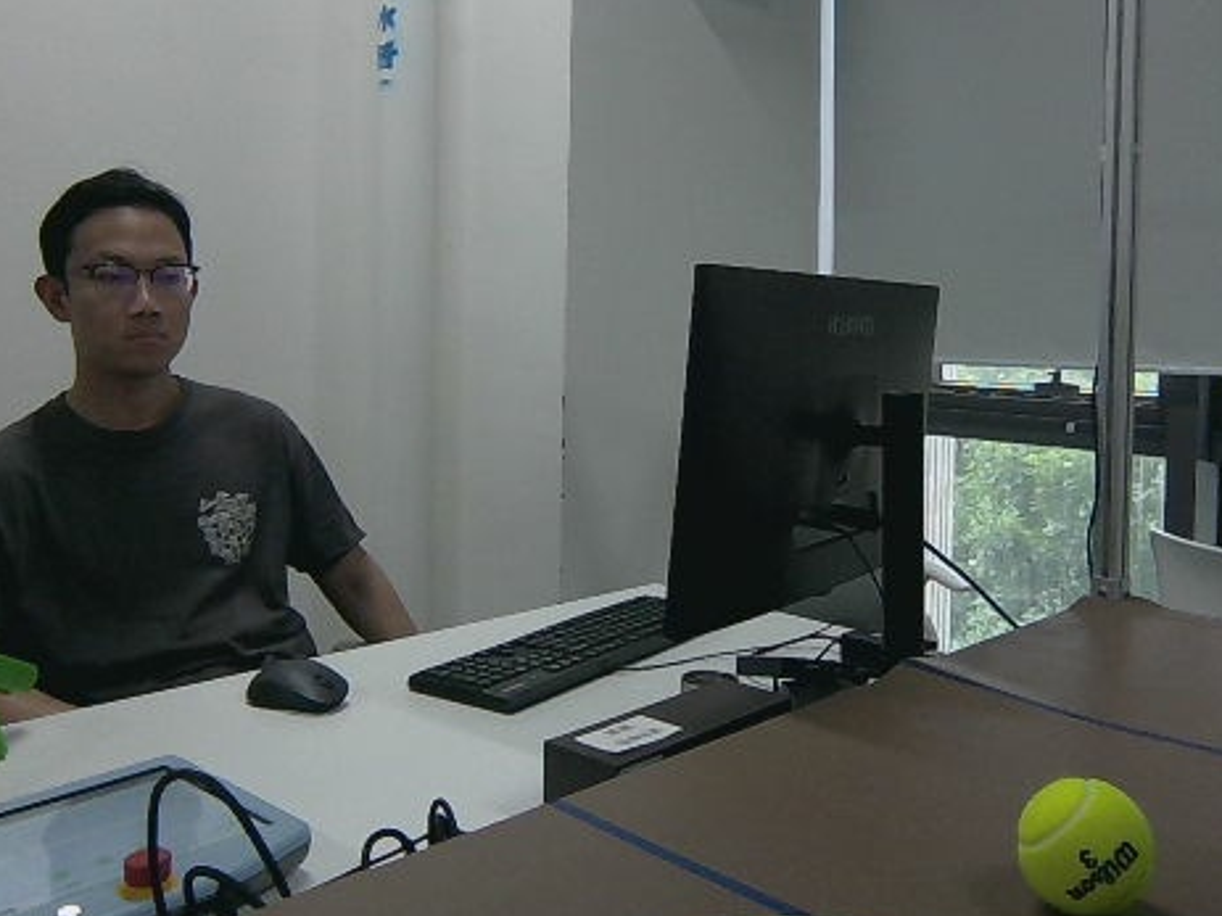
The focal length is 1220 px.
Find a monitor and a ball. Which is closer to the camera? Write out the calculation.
Monitor: at (790, 513), depth: about 115.6 cm
Ball: at (1083, 835), depth: about 61.6 cm
Depths: 61.6 < 115.6
Closer to the camera: ball
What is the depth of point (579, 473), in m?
2.42
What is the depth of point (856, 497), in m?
1.28
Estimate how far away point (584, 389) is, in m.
2.43
